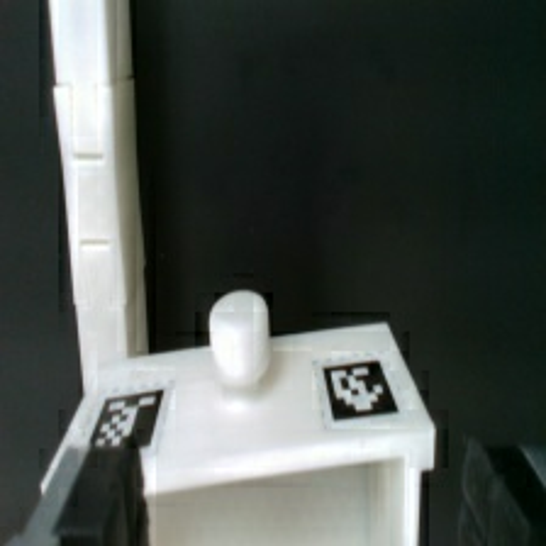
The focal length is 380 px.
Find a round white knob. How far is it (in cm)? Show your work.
Position in the image: (240, 337)
Opposite edges: (210, 340), (269, 340)
Size in the image = 269 - 210 = 59 px
True size ≈ 1.8 cm
Distance from the camera = focal length · true size / size in the image = 380 · 1.8 / 59 = 11.6 cm
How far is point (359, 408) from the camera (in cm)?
11.9
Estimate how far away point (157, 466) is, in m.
0.11
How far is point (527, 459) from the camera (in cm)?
7.8
